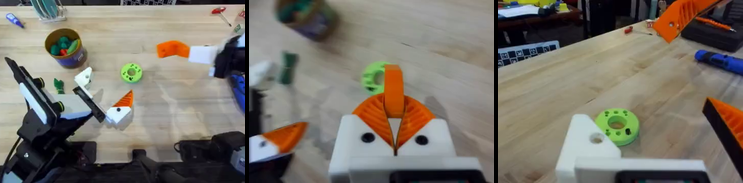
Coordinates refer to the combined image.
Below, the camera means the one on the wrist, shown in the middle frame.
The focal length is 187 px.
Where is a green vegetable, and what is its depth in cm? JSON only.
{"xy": [287, 67], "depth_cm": 57.2}
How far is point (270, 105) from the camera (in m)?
0.564
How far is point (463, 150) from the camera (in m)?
0.368
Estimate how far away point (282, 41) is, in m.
0.624
